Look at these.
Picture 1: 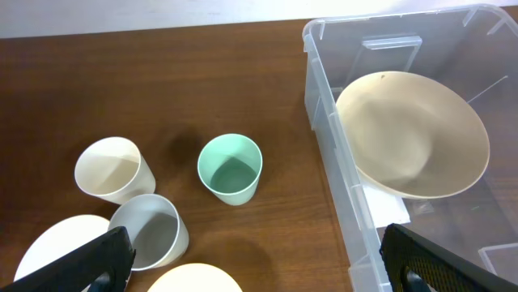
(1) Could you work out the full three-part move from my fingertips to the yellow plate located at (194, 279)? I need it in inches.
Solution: left: 3.0 in, down: 7.9 in, forward: 5.4 in
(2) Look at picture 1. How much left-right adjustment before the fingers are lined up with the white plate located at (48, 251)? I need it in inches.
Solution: left: 10.1 in
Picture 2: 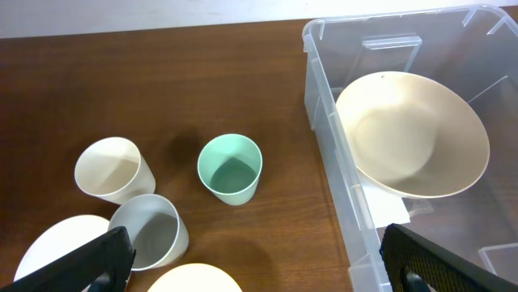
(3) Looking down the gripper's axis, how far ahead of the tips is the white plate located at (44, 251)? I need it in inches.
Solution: 6.1 in
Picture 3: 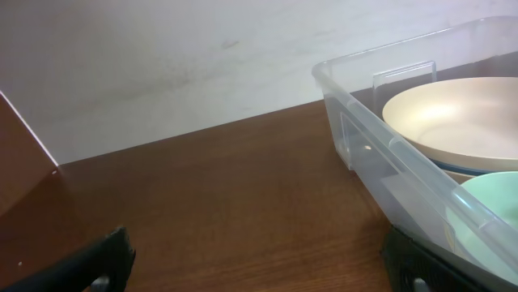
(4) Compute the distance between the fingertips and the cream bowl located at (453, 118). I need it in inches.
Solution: 15.4 in
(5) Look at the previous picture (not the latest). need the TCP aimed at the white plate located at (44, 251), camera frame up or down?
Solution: down
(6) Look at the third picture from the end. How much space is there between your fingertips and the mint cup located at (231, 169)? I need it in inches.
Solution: 11.5 in
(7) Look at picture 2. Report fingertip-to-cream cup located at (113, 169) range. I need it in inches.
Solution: 13.2 in
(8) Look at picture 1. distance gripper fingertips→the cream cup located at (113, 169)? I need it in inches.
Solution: 13.1 in
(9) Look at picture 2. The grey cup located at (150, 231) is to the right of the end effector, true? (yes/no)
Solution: no
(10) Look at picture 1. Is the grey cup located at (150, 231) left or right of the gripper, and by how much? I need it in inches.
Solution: left: 5.6 in
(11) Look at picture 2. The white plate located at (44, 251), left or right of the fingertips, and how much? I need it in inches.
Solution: left: 10.1 in
